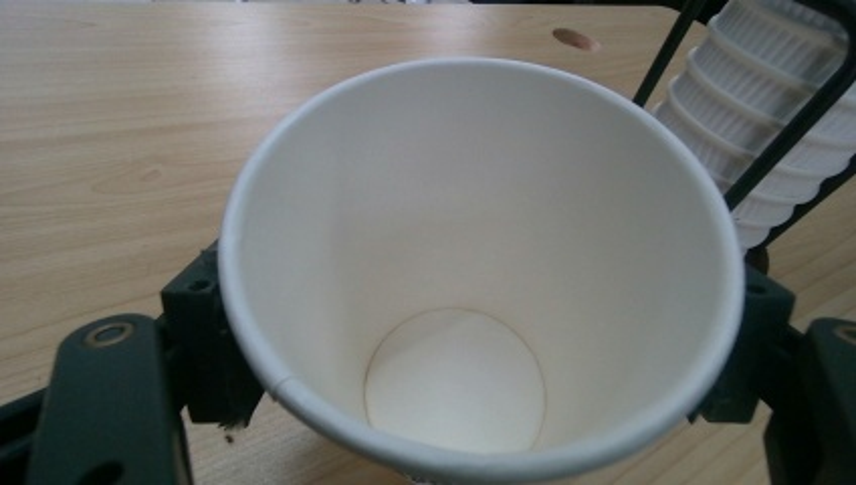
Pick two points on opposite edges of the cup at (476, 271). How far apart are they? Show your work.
True size ≈ 7.7 cm
Endpoints: (221, 271), (741, 271)
Apparent size = 741 − 221 = 520 px
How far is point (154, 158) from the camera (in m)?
0.214
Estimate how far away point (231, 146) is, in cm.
23.0
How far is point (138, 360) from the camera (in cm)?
5.9
